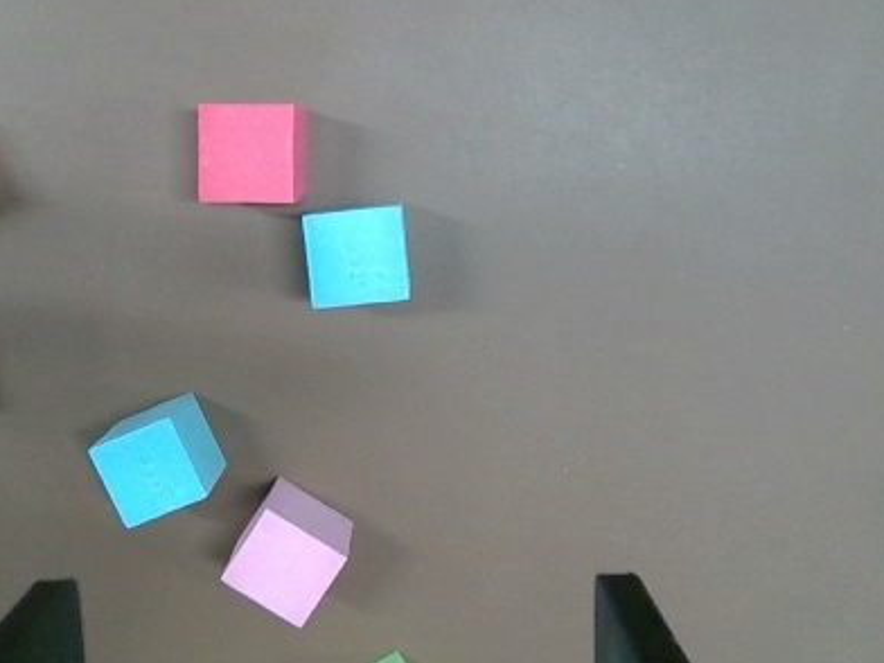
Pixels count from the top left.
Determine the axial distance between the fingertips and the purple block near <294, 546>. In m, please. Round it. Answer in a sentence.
The axial distance from the jaws to the purple block near <294, 546> is 0.39 metres.
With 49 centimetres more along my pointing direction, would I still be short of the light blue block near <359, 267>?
no
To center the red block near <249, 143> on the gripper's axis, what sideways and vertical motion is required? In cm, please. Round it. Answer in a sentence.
To line the gripper up with the red block near <249, 143> in its own frame, it should move 8 centimetres to the left and 9 centimetres up.
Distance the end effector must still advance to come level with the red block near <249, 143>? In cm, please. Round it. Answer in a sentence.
The approach-axis offset between the TCP and the red block near <249, 143> is 38 centimetres.
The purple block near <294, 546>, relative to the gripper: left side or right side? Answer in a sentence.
Compared with the jaws, the purple block near <294, 546> is off to the left.
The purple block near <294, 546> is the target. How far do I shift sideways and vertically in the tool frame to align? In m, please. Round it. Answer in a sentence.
The alignment correction needed for the purple block near <294, 546> in gripper coordinates is 0.05 metres to the left and 0.17 metres down.
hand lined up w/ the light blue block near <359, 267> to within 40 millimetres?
yes
